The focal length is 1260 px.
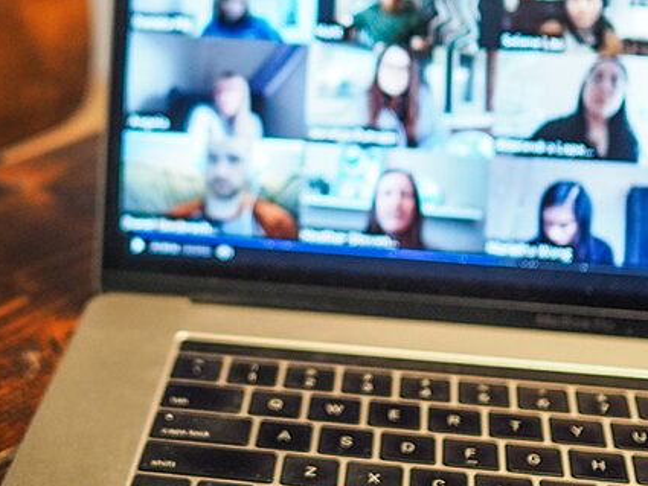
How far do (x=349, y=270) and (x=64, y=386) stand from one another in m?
0.15

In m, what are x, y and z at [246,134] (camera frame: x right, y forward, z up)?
(-0.04, 0.59, 0.05)

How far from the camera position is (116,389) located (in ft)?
1.78

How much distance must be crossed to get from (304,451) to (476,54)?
0.21 metres

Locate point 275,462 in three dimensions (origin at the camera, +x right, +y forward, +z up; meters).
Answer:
(-0.02, 0.49, -0.09)

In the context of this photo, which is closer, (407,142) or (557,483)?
(557,483)

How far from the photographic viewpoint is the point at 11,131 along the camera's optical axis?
1130mm

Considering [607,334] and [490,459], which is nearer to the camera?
[490,459]

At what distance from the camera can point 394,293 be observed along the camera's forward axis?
1.97 ft

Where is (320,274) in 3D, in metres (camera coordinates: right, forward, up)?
(0.00, 0.60, -0.02)

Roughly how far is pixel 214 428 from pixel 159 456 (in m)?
0.03

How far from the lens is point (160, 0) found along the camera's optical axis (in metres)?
0.59

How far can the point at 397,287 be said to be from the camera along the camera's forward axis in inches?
23.7

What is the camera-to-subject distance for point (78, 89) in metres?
1.19

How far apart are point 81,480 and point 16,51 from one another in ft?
2.31

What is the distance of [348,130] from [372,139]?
0.01 metres

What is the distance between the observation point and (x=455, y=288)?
23.7 inches

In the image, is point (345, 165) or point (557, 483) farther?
point (345, 165)

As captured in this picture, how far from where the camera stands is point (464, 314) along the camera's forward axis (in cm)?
60

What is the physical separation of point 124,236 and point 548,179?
0.20 metres

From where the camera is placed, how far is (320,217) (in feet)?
1.96
